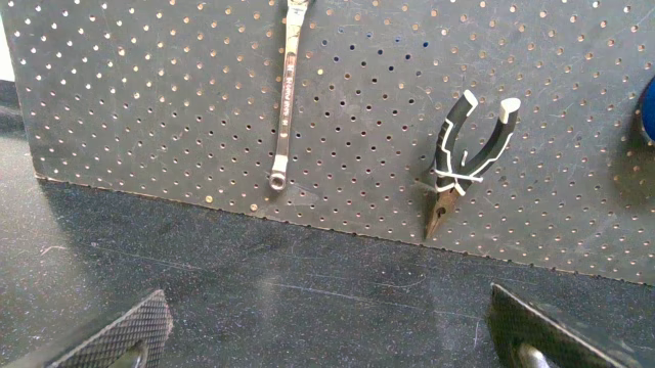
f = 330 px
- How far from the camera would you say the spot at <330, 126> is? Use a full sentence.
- In this image, the depth of the spot at <330, 126> is roughly 0.33 metres.
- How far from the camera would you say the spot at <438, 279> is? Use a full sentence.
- In this image, the depth of the spot at <438, 279> is roughly 0.33 metres.
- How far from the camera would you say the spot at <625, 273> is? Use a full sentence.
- In this image, the depth of the spot at <625, 273> is roughly 0.37 metres.
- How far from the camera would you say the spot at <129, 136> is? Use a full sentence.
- In this image, the depth of the spot at <129, 136> is roughly 0.35 metres.
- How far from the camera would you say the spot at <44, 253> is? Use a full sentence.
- In this image, the depth of the spot at <44, 253> is roughly 0.29 metres.
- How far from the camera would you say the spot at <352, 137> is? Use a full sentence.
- In this image, the depth of the spot at <352, 137> is roughly 0.33 metres.
